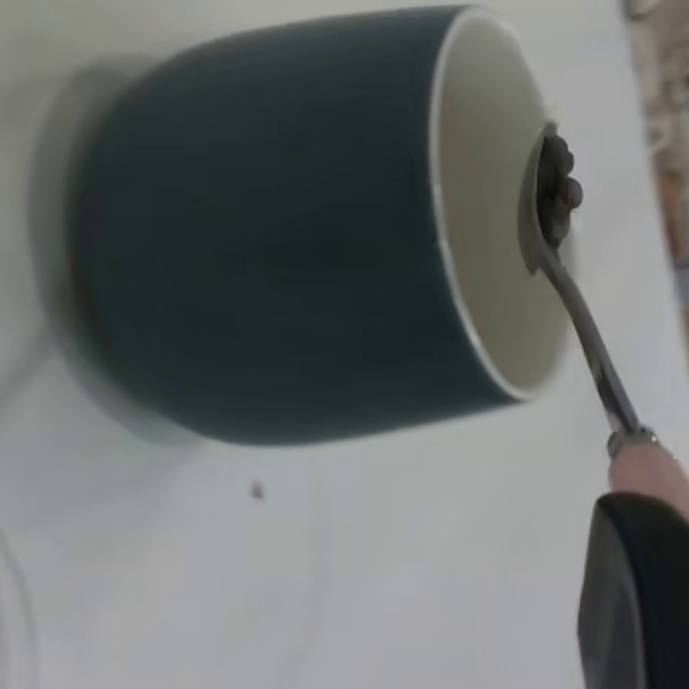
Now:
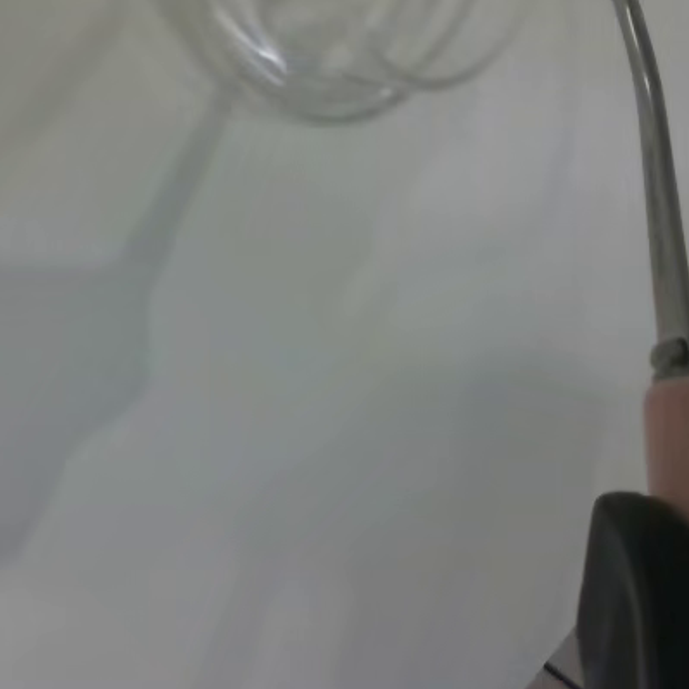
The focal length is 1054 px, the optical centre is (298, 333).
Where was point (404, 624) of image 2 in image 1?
out of view
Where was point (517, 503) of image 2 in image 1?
out of view
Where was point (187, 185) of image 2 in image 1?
out of view
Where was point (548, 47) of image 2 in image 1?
out of view
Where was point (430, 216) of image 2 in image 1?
out of view
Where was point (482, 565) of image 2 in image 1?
out of view
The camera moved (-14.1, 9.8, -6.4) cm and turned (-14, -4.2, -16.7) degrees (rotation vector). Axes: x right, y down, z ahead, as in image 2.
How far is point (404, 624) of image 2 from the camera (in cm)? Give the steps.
In image 1: out of view, so can't triangulate
Estimated depth ≈ 28.6 cm
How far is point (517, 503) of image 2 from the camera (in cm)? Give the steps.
In image 1: out of view, so can't triangulate
Estimated depth ≈ 32.6 cm
